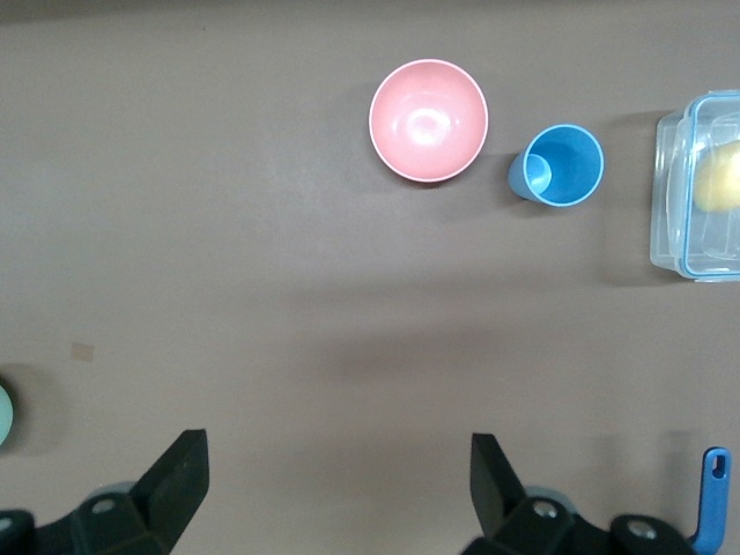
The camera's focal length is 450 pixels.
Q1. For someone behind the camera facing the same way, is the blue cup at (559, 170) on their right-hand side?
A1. yes

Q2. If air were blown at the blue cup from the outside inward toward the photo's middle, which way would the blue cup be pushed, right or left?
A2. left

